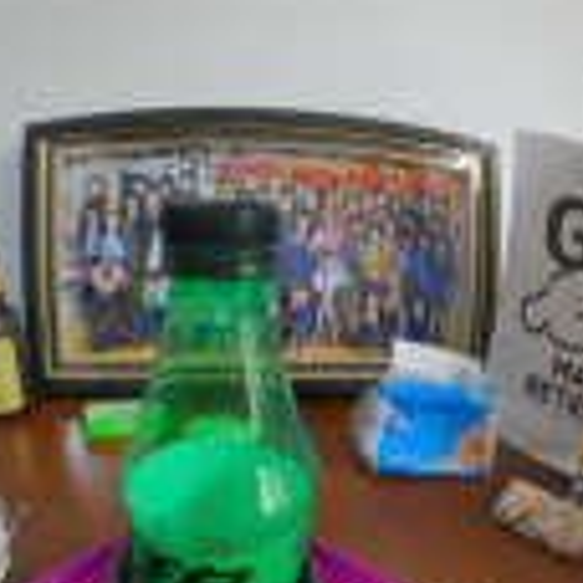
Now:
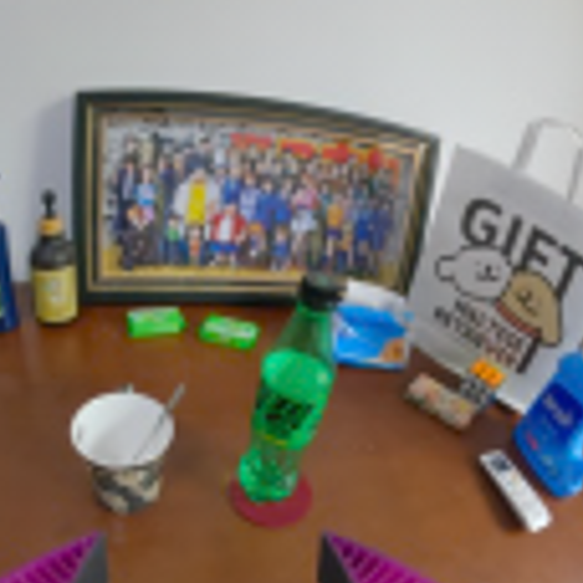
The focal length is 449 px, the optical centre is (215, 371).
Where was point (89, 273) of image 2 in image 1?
[46, 354]
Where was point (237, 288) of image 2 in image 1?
hidden
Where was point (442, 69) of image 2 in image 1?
[480, 70]
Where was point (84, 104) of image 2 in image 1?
[34, 139]
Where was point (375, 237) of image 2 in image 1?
[434, 292]
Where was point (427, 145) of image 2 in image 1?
[481, 157]
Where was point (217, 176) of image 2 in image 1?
hidden
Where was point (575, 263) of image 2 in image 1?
out of view
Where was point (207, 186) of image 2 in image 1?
hidden
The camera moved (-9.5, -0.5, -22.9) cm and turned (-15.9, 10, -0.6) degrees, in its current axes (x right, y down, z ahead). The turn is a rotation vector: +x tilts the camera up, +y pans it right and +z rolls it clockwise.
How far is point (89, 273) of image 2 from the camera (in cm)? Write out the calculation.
Match in image 1: (46, 354)
Lens distortion: too large to triangulate
Depth ≈ 69.6 cm
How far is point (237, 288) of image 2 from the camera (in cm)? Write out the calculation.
Match in image 1: hidden, so can't triangulate
Depth ≈ 74.9 cm
